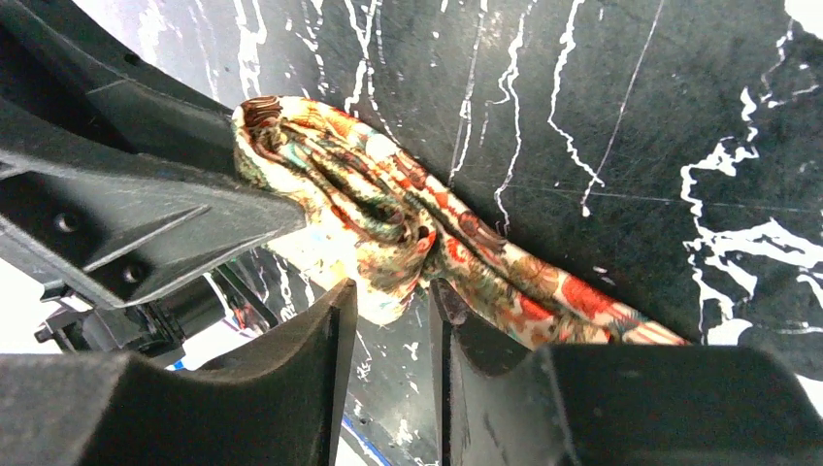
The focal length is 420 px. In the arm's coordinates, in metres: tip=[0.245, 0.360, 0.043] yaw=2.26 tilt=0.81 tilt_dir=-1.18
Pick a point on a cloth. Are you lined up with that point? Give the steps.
Cloth: pixel (407, 237)
Going straight down, the gripper lands at: (392, 285)
Offset right in the image ≈ 0.000 m
Offset up in the image ≈ 0.017 m
Image right, in the arm's axes = (cos(yaw), sin(yaw)) = (cos(2.26), sin(2.26)) = (-0.636, 0.772)
Image up, in the arm's axes = (-sin(yaw), cos(yaw)) = (-0.772, -0.636)
Move = offset right × image right + offset up × image up = 0.000 × (-0.636, 0.772) + 0.017 × (-0.772, -0.636) = (-0.013, -0.011) m
Goal = tip + move = (0.245, 0.360) + (-0.013, -0.011) = (0.232, 0.349) m
Length of the move = √((-0.013)² + (-0.011)²) = 0.017 m
Lined up (within 0.02 m)? 0.017 < 0.02, so yes
